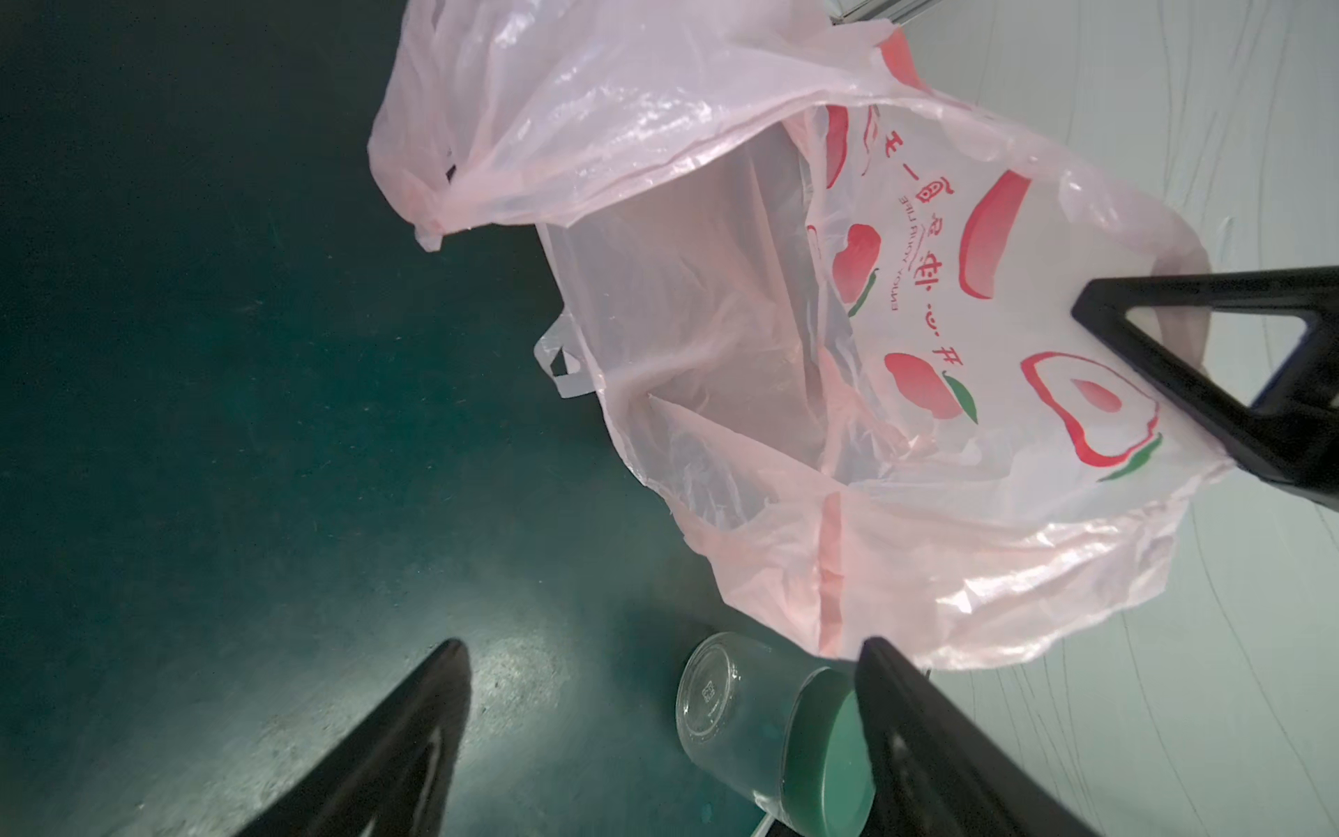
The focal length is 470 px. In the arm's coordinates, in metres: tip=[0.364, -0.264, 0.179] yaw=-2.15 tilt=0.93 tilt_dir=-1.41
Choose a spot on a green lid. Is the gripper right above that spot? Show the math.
Green lid: pixel (835, 761)
Spot straight below the gripper: (397, 560)
Offset right in the picture ≈ 0.193 m
Offset up in the picture ≈ -0.112 m
Picture right, in the arm's axes = (cos(yaw), sin(yaw)) = (cos(-2.15), sin(-2.15)) = (-0.547, -0.837)
Picture up, in the arm's axes = (-sin(yaw), cos(yaw)) = (0.837, -0.547)
Move = offset right × picture right + offset up × picture up = 0.193 × (-0.547, -0.837) + (-0.112) × (0.837, -0.547) = (-0.199, -0.100) m
New position = tip + move = (0.364, -0.264) + (-0.199, -0.100) = (0.165, -0.364) m
Length of the move = √((-0.199)² + (-0.100)²) = 0.223 m
Lined up (within 0.02 m)? 0.223 ≥ 0.02, so no
